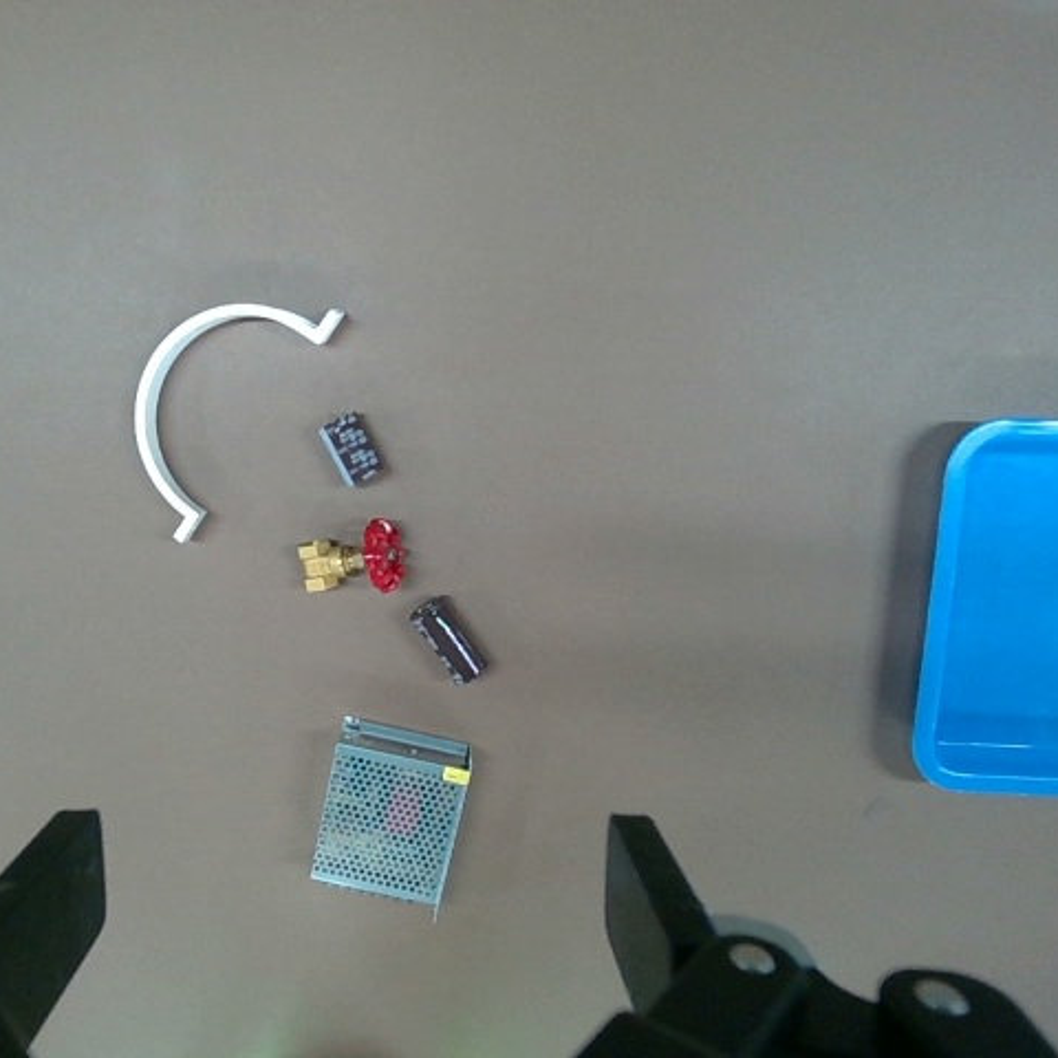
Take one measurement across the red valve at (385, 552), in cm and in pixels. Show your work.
Real size ≈ 5.0 cm
Edges: (385, 519), (385, 591)
Size in the image = 591 - 519 = 72 px
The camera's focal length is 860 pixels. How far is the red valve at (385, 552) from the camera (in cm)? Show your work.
Distance = focal length * real size / size in the image = 860 * 5.0 / 72 = 59.7 cm
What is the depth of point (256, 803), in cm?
66.6
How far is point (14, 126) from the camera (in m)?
0.60
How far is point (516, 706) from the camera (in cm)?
64.3
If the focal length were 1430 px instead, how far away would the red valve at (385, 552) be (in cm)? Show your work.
Distance = focal length * real size / size in the image = 1430 * 5.0 / 72 = 99.3 cm
